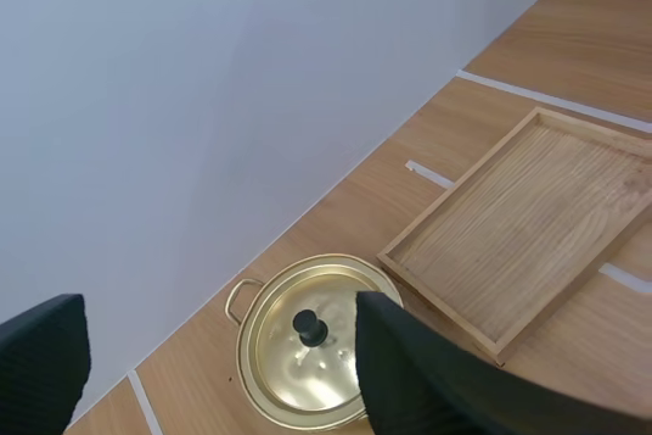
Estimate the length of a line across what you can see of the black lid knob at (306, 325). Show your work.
Real size ≈ 3.4 cm
Edge pixels: (296, 314), (322, 341)
Apparent size = √((322 - 296)² + (341 - 314)²) = 37 px
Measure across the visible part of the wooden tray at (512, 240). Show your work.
Real size ≈ 16.6 cm
Edge pixels: (478, 163), (588, 277)
Apparent size = √((588 - 478)² + (277 - 163)²) = 158 px
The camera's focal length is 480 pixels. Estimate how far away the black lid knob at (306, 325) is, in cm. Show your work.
Depth = focal length × real size / apparent size = 480 × 3.4 / 37 = 44.1 cm
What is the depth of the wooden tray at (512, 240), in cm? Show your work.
Depth = focal length × real size / apparent size = 480 × 16.6 / 158 = 50.4 cm
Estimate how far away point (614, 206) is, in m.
0.447
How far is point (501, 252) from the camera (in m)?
0.473
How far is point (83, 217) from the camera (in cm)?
48.7
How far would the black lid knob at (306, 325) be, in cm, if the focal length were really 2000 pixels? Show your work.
Depth = focal length × real size / apparent size = 2000 × 3.4 / 37 = 183.8 cm
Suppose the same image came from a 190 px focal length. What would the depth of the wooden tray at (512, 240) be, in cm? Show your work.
Depth = focal length × real size / apparent size = 190 × 16.6 / 158 = 20.0 cm
